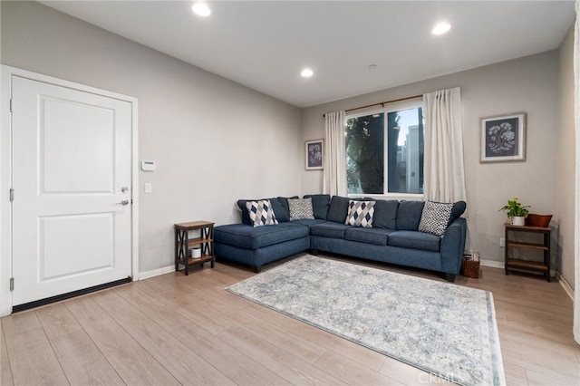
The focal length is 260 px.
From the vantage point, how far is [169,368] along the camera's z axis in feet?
5.09

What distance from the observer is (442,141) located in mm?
3801

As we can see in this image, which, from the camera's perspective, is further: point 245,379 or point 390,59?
point 390,59

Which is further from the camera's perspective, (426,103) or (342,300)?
(426,103)

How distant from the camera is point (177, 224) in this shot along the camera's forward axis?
3.35m

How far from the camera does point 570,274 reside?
8.50 ft

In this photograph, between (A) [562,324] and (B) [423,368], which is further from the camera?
(A) [562,324]

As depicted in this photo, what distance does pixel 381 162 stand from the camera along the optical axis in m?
4.59

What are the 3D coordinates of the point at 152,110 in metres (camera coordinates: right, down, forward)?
(-1.69, -1.01, 3.15)

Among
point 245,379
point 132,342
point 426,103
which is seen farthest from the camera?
point 426,103

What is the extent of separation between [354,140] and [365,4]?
9.04ft

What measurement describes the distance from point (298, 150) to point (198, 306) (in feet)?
12.9

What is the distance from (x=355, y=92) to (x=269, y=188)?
2360 mm

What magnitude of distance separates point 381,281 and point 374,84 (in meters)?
3.11

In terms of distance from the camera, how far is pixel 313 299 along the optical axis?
2.48m

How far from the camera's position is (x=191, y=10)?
8.03 feet

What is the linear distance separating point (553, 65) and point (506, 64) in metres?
0.47

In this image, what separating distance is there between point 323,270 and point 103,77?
3.36 metres

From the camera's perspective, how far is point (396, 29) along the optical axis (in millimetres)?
2715

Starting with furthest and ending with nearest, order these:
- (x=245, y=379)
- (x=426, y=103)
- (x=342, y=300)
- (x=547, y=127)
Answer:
1. (x=426, y=103)
2. (x=547, y=127)
3. (x=342, y=300)
4. (x=245, y=379)

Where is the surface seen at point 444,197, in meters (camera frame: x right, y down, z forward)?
(2.28, 0.06, 3.78)

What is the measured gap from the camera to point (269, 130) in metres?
4.86

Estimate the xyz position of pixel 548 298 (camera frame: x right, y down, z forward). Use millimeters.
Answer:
(2500, 1020, 2475)
